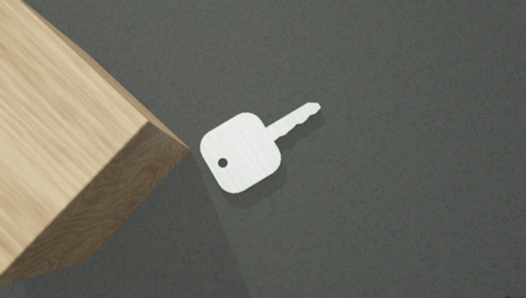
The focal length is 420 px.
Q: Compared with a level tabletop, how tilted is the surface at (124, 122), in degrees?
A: 0
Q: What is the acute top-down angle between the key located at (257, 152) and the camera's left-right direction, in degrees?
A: 31
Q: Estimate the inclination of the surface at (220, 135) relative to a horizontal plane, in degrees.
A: 0
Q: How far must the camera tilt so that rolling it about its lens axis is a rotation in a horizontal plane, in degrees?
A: 8
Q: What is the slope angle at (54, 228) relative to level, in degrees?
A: 90
